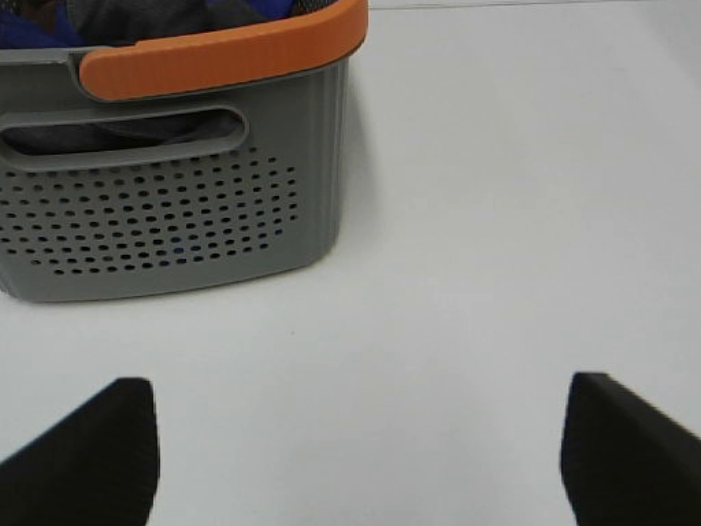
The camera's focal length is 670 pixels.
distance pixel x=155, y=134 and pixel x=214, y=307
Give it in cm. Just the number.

13.6

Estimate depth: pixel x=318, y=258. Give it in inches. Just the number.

18.4

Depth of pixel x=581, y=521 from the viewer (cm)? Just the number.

11.5

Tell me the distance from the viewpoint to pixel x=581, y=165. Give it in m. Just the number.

0.543

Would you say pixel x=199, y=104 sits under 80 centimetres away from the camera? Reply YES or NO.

YES

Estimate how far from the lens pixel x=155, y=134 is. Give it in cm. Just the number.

34.8

